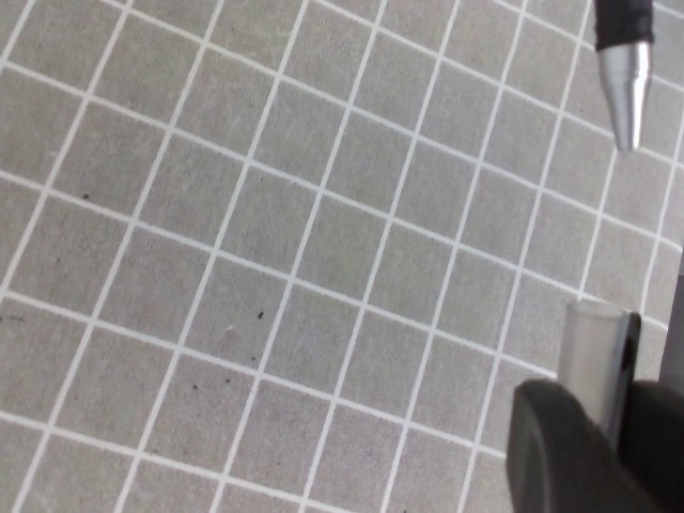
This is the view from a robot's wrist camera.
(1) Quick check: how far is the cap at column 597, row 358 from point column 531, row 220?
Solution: They're about 0.247 meters apart.
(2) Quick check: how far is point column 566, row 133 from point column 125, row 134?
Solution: They're about 0.238 meters apart.
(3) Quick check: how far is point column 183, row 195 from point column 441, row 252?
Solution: They're about 0.133 meters apart.
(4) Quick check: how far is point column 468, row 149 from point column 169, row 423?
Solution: They're about 0.207 meters apart.
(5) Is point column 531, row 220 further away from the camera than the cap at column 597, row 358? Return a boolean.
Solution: true
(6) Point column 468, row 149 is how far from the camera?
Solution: I'd estimate 0.351 meters.
